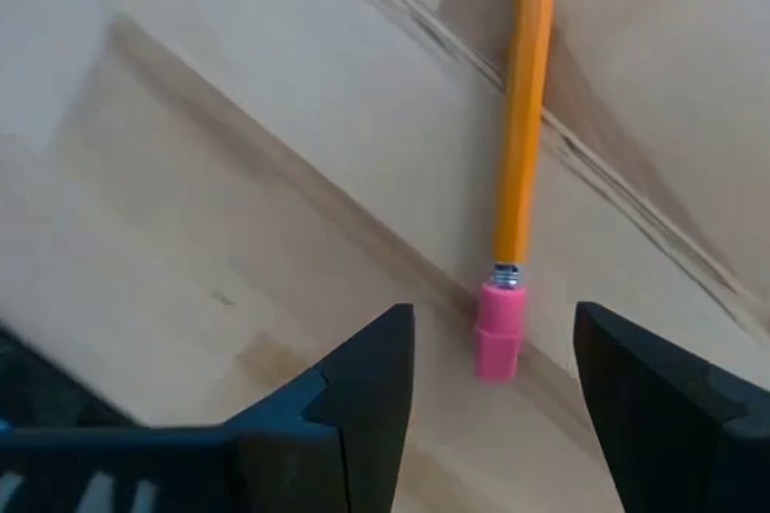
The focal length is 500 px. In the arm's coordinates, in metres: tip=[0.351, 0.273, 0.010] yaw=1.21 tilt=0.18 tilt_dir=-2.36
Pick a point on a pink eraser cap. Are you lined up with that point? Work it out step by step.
Pink eraser cap: at (496, 331)
Going straight down, the gripper lands at: (504, 312)
Gap right in the image ≈ -0.001 m
Gap up in the image ≈ -0.005 m
Image right, in the arm's axes = (cos(yaw), sin(yaw)) = (cos(1.21), sin(1.21)) = (0.353, 0.936)
Image up, in the arm's axes = (-sin(yaw), cos(yaw)) = (-0.936, 0.353)
Move = gap right · image right + gap up · image up = -0.001 · (0.353, 0.936) + (-0.005) · (-0.936, 0.353) = (0.004, -0.003) m
New position = tip + move = (0.351, 0.273) + (0.004, -0.003) = (0.355, 0.270) m
Distance to move = √(0.004² + (-0.003)²) = 0.005 m
Lined up (within 0.02 m)? 0.005 < 0.02, so yes
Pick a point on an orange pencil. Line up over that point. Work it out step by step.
Orange pencil: at (524, 130)
Going straight down, the gripper lands at: (504, 312)
Gap right in the image ≈ 0.003 m
Gap up in the image ≈ 0.041 m
Image right, in the arm's axes = (cos(yaw), sin(yaw)) = (cos(1.21), sin(1.21)) = (0.353, 0.936)
Image up, in the arm's axes = (-sin(yaw), cos(yaw)) = (-0.936, 0.353)
Move = gap right · image right + gap up · image up = 0.003 · (0.353, 0.936) + 0.041 · (-0.936, 0.353) = (-0.037, 0.017) m
New position = tip + move = (0.351, 0.273) + (-0.037, 0.017) = (0.314, 0.290) m
Distance to move = √((-0.037)² + 0.017²) = 0.041 m
Lined up to begin with (within 0.02 m)? 0.041 ≥ 0.02, so no
